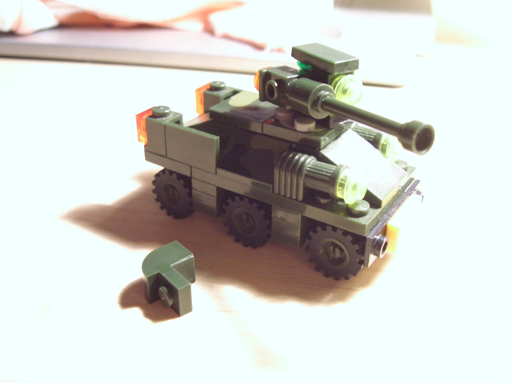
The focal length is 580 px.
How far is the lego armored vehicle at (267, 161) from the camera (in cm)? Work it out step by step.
Endpoints: (136, 116), (391, 217)
Real span ≈ 6.9 cm
Apparent span = √((391 − 136)² + (217 − 116)²) = 274 px
Depth = focal length × real span ÷ apparent span = 580 × 6.9 ÷ 274 = 14.6 cm
